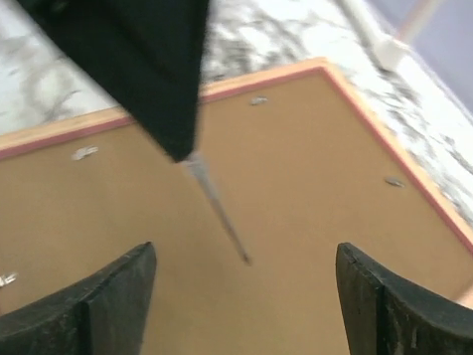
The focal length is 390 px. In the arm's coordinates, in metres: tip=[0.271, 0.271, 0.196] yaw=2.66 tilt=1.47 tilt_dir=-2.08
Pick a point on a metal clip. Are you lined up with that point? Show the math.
Metal clip: pixel (0, 280)
Spot straight below the gripper: (186, 353)
Offset right in the image ~ -0.134 m
Offset up in the image ~ 0.039 m
Image right, in the arm's axes = (cos(yaw), sin(yaw)) = (cos(2.66), sin(2.66)) = (-0.886, 0.463)
Image up, in the arm's axes = (-sin(yaw), cos(yaw)) = (-0.463, -0.886)
Move = offset right * image right + offset up * image up = -0.134 * (-0.886, 0.463) + 0.039 * (-0.463, -0.886) = (0.101, -0.097) m
Goal = tip + move = (0.271, 0.271) + (0.101, -0.097) = (0.372, 0.174) m
Length of the move = sqrt(0.101**2 + (-0.097)**2) = 0.140 m
Lined up (within 0.02 m)? 0.140 >= 0.02, so no
